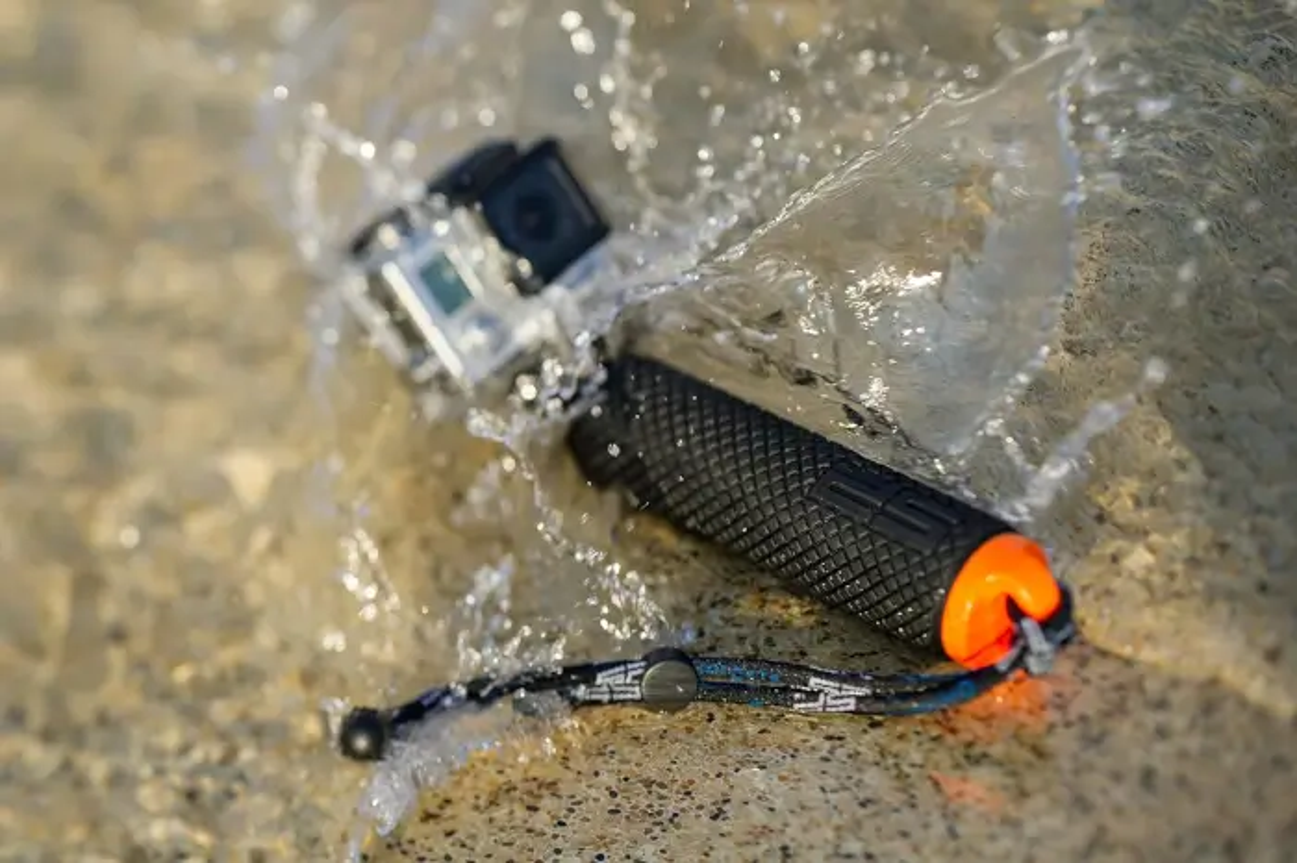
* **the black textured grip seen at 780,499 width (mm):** 36
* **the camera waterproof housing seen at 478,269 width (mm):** 73
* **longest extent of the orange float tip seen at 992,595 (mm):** 34
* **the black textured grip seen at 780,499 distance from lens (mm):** 504
